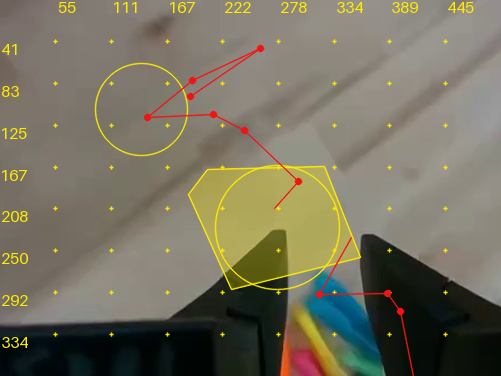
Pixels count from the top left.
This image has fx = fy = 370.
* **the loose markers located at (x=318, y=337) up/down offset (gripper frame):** Down by 12.3 centimetres
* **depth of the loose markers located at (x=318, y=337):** 24.4 centimetres
